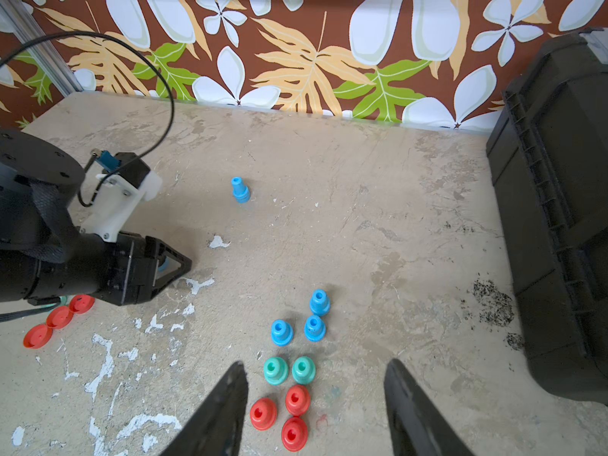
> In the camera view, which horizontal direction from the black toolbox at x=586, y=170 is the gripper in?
left
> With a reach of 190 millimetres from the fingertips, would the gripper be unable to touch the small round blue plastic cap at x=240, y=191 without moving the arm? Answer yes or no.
yes
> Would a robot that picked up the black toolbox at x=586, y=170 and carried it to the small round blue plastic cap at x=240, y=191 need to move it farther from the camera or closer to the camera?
farther
